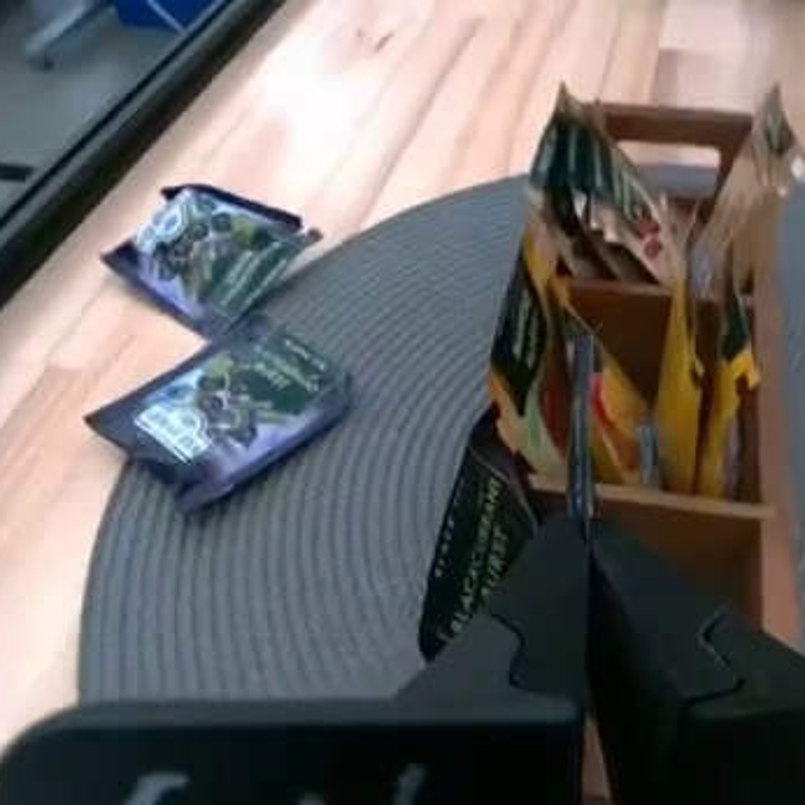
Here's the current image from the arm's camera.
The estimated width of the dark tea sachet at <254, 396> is 7.2 cm.
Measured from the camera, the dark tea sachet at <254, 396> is 26.8 cm away.
